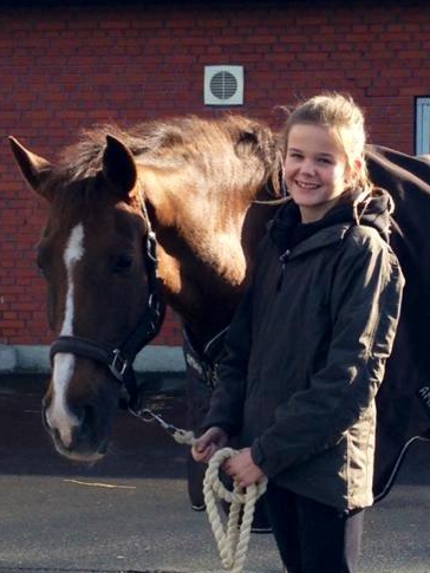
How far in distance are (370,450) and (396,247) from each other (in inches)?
24.4

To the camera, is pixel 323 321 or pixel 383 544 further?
pixel 383 544

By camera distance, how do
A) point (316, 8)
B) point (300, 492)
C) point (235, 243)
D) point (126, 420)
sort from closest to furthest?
point (300, 492) < point (235, 243) < point (126, 420) < point (316, 8)

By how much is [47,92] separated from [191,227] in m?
7.54

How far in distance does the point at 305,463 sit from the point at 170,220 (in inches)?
32.6

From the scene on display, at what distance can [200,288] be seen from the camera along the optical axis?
343 cm

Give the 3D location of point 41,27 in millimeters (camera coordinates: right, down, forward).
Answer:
(-1488, -2218, 10569)

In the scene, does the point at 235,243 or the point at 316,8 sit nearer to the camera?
the point at 235,243

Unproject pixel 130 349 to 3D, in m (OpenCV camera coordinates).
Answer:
(-0.22, 0.16, 3.10)

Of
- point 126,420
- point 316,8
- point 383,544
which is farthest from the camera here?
point 316,8

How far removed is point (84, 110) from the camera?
416 inches

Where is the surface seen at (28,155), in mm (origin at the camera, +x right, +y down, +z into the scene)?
(-505, -355, 3314)

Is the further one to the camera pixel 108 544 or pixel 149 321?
pixel 108 544

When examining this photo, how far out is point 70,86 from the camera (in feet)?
34.7

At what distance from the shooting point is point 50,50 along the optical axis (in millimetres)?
10574

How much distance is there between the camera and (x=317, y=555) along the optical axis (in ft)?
9.43

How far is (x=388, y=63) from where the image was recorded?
10.2 m

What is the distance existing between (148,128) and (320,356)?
106 centimetres

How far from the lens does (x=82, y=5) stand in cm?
1046

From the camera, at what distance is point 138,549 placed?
5.40 m

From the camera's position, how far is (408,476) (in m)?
6.87

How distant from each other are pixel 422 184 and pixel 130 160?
0.87m

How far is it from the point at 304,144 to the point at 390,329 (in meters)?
0.48
